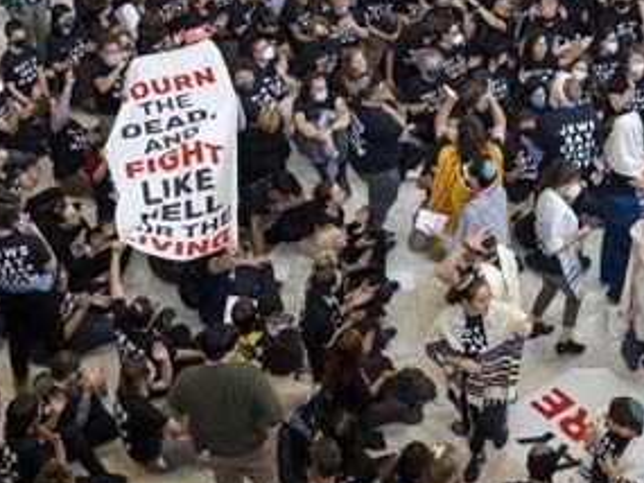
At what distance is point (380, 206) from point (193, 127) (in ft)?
5.96

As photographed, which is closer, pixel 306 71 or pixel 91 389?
pixel 91 389

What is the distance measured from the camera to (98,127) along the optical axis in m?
11.9

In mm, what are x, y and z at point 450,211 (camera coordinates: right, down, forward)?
(873, -206, 9686)

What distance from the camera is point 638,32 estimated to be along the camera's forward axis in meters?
11.5

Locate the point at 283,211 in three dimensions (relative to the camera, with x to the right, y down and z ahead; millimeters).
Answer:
(-270, -222, 10394)

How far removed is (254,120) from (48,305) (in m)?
2.00

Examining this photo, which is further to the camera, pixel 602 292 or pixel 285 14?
pixel 285 14

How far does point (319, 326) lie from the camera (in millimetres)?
8506

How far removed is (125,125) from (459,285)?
249 cm

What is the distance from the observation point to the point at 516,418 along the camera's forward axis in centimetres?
909

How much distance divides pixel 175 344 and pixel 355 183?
144 inches

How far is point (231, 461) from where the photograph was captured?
7.81 meters

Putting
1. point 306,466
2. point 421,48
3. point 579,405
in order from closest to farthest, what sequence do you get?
point 306,466 → point 579,405 → point 421,48

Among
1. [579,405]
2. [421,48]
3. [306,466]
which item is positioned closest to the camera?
[306,466]

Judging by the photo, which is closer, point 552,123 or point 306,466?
point 306,466

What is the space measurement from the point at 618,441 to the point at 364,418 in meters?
1.87

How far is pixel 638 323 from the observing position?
8.81 metres

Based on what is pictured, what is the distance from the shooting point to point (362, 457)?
25.8 ft

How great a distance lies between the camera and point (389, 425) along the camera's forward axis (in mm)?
9029

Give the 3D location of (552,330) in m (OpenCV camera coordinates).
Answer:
(1.58, 0.62, 9.79)

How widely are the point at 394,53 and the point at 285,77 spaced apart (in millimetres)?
1139

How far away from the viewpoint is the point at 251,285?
907 cm
